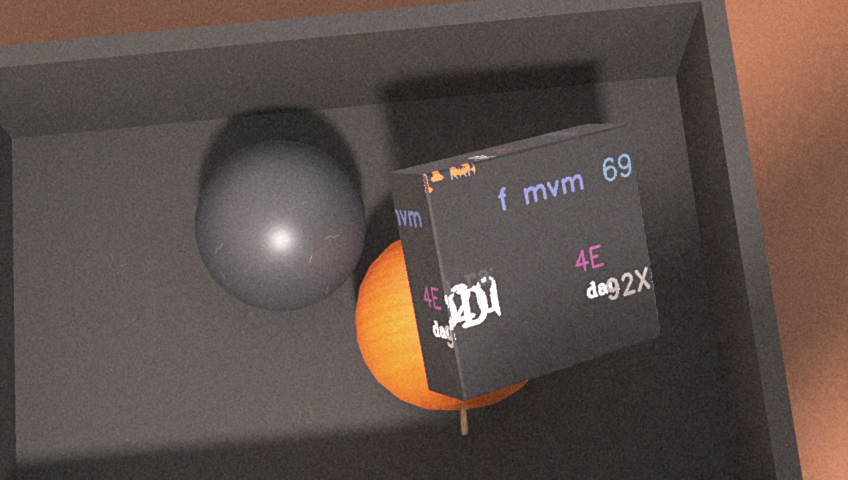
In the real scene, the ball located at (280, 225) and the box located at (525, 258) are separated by 9.9 centimeters, point to point.
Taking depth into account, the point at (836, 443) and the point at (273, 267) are 23.2 centimeters apart.
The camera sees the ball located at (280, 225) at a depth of 56.1 centimeters.
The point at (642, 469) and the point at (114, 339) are 21.8 centimeters apart.
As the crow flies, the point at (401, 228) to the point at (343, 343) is 10.9 centimeters.
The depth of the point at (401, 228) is 51.8 centimeters.
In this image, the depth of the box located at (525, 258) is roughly 51.5 centimeters.
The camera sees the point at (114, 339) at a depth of 61.7 centimeters.
